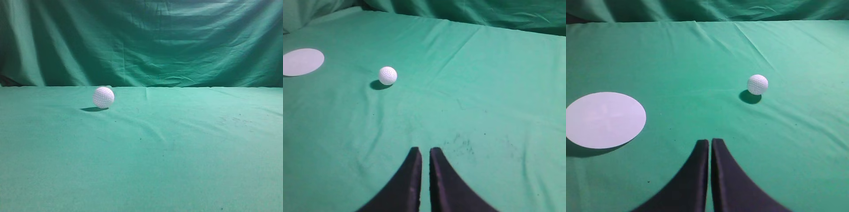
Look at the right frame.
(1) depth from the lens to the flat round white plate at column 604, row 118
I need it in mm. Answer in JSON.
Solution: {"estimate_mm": 319}
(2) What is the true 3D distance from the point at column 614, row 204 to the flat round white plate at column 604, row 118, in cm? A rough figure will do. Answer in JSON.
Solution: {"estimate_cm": 13}
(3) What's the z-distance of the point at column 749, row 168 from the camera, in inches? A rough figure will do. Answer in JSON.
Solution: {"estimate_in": 11}
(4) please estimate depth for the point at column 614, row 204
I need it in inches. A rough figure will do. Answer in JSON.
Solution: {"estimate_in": 9}
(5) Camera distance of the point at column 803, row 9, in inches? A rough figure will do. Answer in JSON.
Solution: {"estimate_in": 28}
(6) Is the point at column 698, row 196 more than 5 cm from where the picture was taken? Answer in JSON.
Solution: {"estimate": true}
